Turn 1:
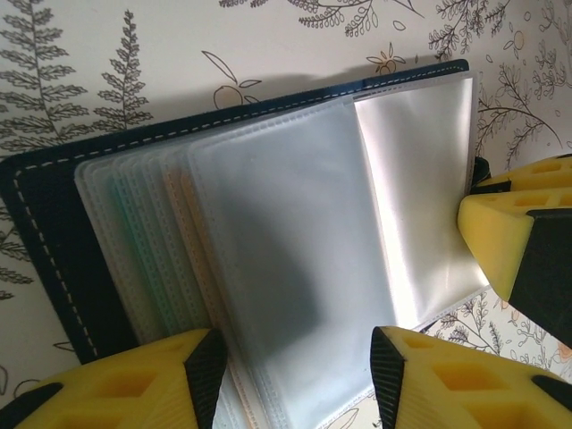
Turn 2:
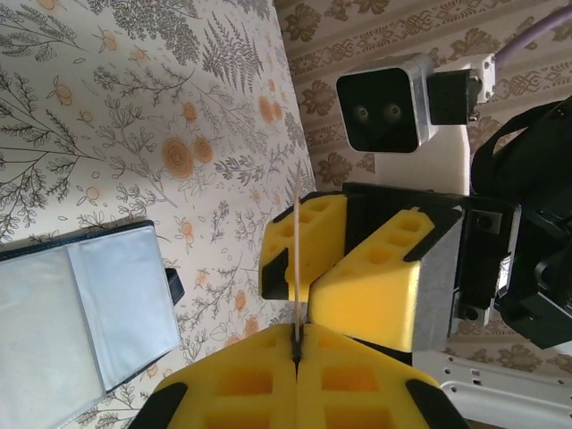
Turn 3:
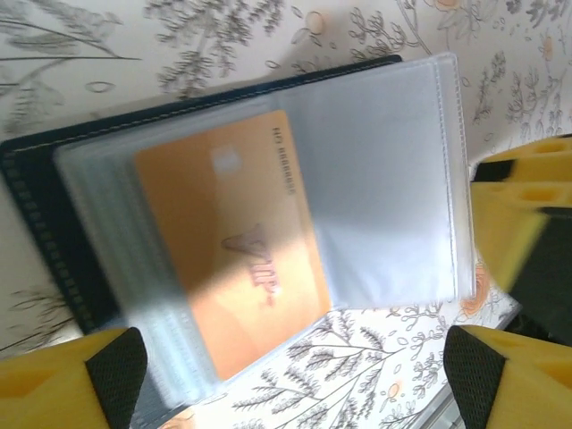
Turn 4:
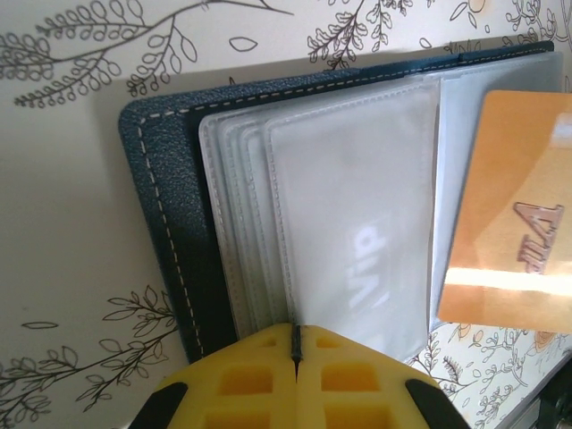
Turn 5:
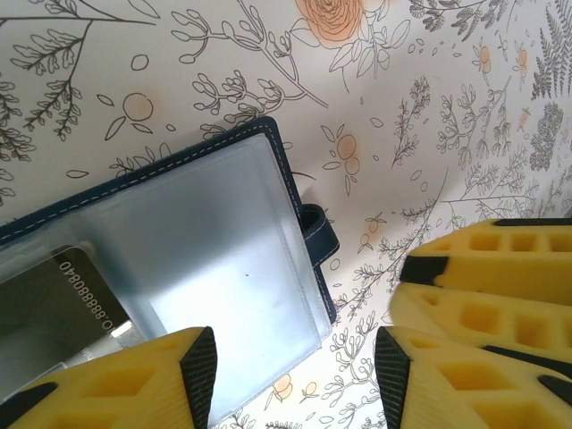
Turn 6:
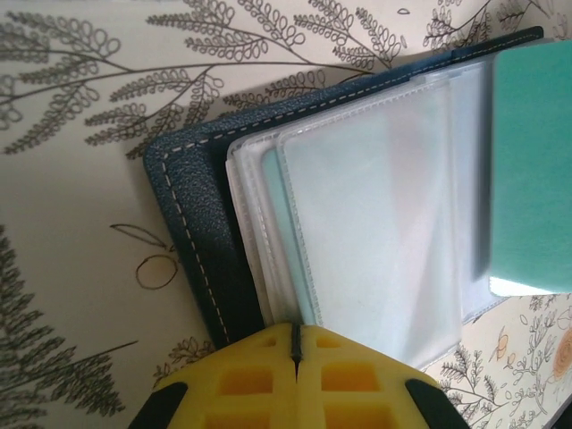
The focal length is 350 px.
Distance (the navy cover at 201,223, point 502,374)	19.8 cm
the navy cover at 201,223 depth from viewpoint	7.5 cm
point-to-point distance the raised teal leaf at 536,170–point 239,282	9.7 cm
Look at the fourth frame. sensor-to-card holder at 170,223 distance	7.2 cm
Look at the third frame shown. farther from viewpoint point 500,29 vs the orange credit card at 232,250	point 500,29
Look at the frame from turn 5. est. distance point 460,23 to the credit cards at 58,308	24.5 cm
